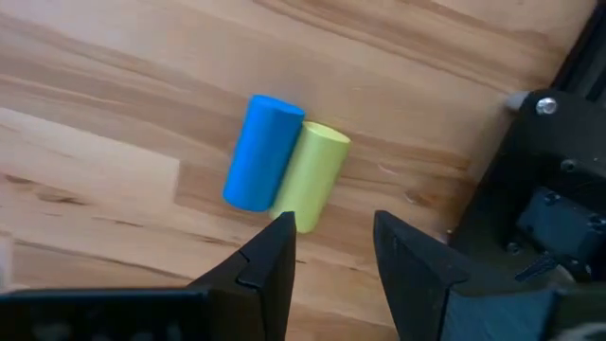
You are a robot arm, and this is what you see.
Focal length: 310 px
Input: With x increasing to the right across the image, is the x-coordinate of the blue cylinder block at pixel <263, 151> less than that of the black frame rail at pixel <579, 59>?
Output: yes
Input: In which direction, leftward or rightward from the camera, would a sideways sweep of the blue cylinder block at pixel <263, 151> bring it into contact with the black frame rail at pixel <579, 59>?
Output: rightward
